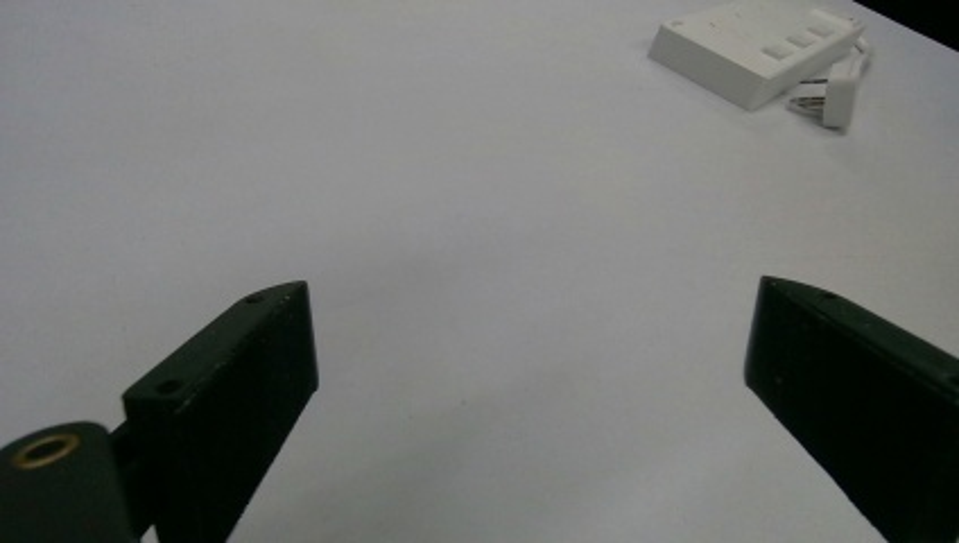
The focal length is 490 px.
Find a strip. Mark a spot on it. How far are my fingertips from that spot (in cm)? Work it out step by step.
Where the fingertips would meet: pixel (521, 304), depth ≈ 11.4 cm
Strip: pixel (752, 44), depth ≈ 34.8 cm
Ahead = object depth - fingertip depth = 34.8 - 11.4 = 23.4 cm
Right of the fingertips ≈ 18.5 cm
Down from the fingertips ≈ -17.0 cm
Straight-line distance = √(ahead² + right² + down²) = √(23.4² + 18.5² + (-17.0)²) = 34.3 cm
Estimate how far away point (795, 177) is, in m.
0.282
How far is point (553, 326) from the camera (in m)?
0.183
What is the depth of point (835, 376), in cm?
7.4
